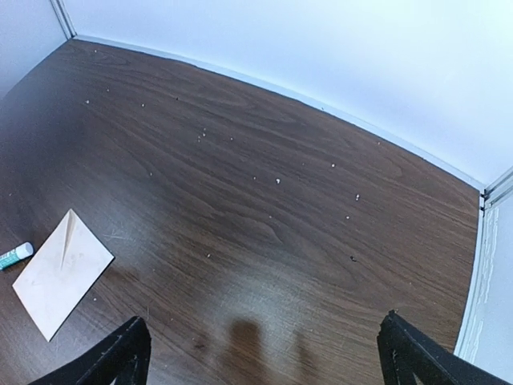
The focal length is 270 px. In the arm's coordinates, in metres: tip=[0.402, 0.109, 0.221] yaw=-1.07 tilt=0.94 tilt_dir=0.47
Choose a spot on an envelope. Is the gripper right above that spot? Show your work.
Envelope: pixel (70, 261)
Where the gripper would land: (259, 335)
Offset right in the image ≈ -0.258 m
Offset up in the image ≈ 0.073 m
Image right, in the arm's axes = (cos(yaw), sin(yaw)) = (cos(-1.07), sin(-1.07)) = (0.480, -0.877)
Image up, in the arm's axes = (-sin(yaw), cos(yaw)) = (0.877, 0.480)
Move = offset right · image right + offset up · image up = -0.258 · (0.480, -0.877) + 0.073 · (0.877, 0.480) = (-0.060, 0.261) m
Goal = tip + move = (0.402, 0.109) + (-0.060, 0.261) = (0.342, 0.370) m
Distance to move = √((-0.060)² + 0.261²) = 0.268 m
Lined up (within 0.02 m)? 0.268 ≥ 0.02, so no
